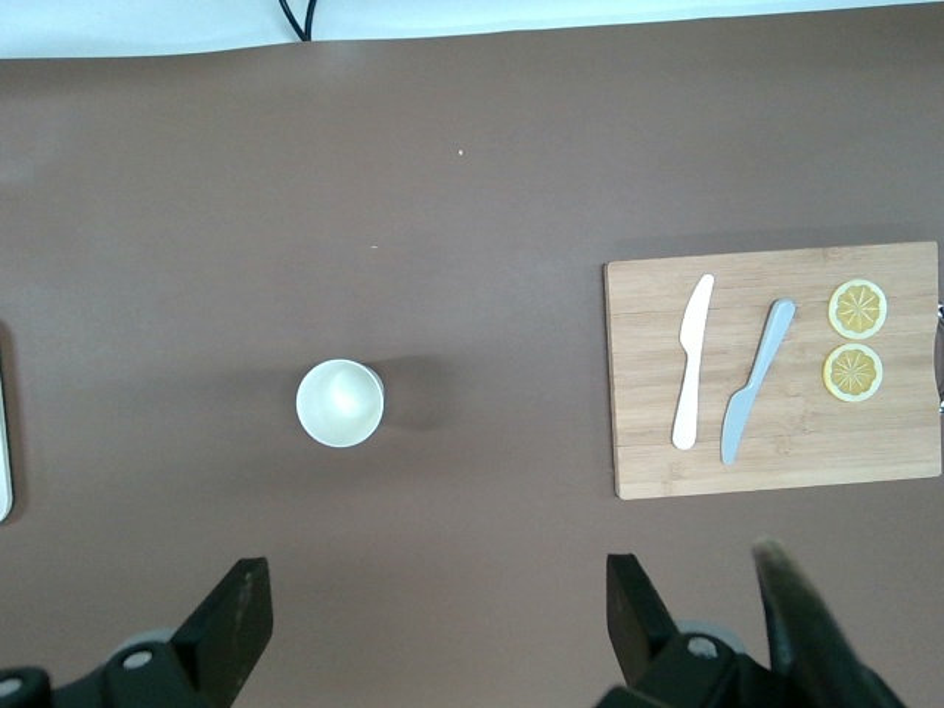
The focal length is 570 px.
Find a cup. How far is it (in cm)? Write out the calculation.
Location: (339, 401)
Opposite edges: (339, 359), (339, 447)
Size in pixels = 447 - 359 = 88 px
Physical size ~ 8.3 cm
Distance = focal length * physical size / size in pixels = 570 * 8.3 / 88 = 53.8 cm
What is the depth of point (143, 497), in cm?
58.1
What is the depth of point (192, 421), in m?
0.58
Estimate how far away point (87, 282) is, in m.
0.57
